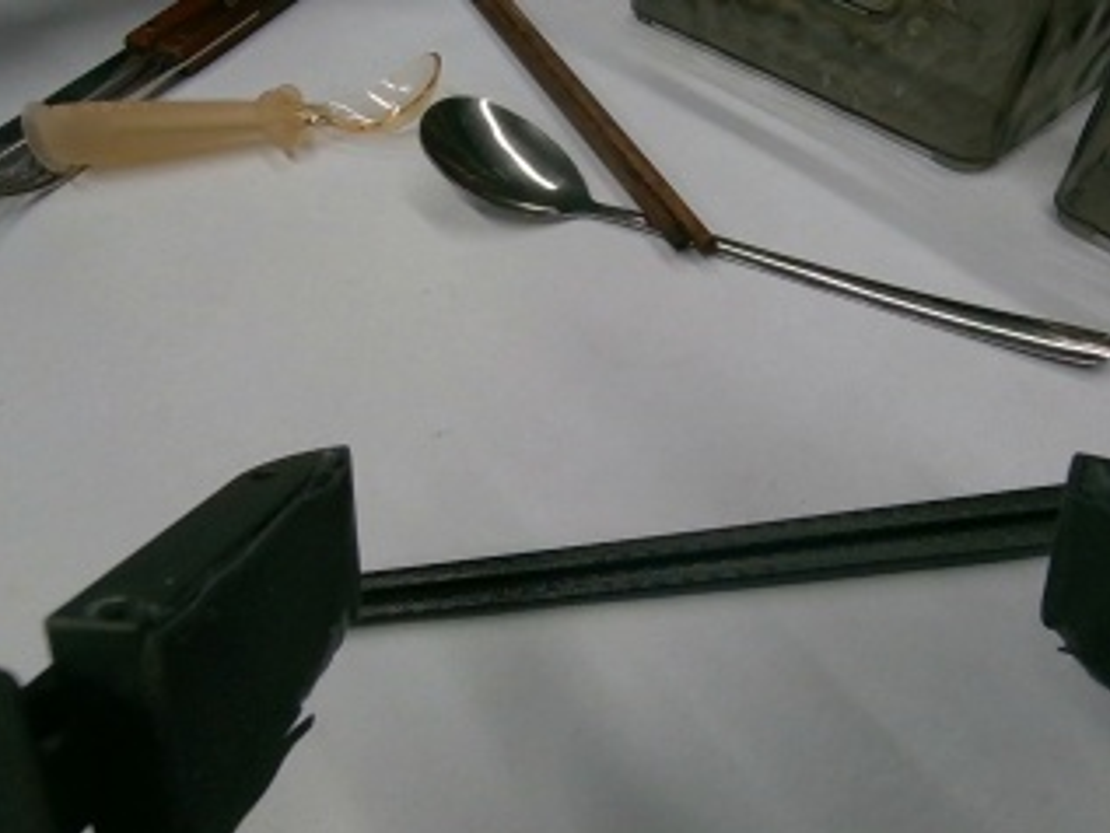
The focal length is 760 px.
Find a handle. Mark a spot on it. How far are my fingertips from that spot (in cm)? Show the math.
Where the fingertips would meet: at (682, 478), depth ≈ 11.2 cm
Handle: at (89, 131), depth ≈ 22.7 cm
Ahead = object depth − fingertip depth = 22.7 − 11.2 = 11.5 cm
Right of the fingertips ≈ -16.9 cm
Down from the fingertips ≈ -9.6 cm
Total distance = √(ahead² + right² + down²) = √(11.5² + (-16.9)² + (-9.6)²) = 22.6 cm
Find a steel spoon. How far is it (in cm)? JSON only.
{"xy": [495, 155], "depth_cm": 20.4}
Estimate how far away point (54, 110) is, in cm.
22.7
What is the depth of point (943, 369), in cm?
16.7
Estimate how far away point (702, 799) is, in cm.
11.9
